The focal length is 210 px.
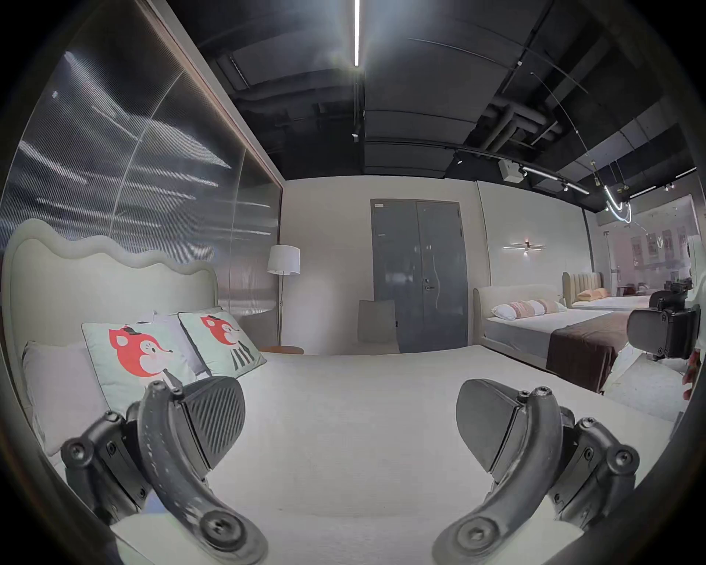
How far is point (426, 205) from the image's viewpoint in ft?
9.792

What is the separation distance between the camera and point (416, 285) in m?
2.917

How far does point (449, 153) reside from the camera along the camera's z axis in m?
2.360

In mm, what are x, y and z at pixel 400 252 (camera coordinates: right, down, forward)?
(670, -433, 2947)

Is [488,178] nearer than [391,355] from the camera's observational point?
No

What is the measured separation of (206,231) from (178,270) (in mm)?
496

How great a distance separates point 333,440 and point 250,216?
7.643 feet

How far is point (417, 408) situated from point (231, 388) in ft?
2.338

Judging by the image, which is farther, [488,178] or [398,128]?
[488,178]

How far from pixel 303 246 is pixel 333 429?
106.22 inches

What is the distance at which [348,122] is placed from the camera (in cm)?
283.4

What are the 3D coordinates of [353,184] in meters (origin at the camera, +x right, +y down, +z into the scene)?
(-0.003, -1.522, 3.019)

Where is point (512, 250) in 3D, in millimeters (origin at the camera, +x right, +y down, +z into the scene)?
(2695, -543, 2878)

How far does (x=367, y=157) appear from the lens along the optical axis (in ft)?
8.607

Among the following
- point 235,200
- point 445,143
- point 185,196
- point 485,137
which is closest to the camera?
point 185,196

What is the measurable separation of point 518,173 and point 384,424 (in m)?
4.500

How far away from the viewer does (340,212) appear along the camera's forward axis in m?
2.991

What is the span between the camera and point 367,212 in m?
2.986

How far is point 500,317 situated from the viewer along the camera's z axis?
2.388 meters

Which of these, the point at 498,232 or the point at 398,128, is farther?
the point at 498,232

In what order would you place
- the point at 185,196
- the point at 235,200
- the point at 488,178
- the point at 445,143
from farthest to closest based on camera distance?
the point at 488,178
the point at 445,143
the point at 235,200
the point at 185,196

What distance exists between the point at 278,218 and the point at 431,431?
10.362ft

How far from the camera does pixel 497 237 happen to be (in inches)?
114.16
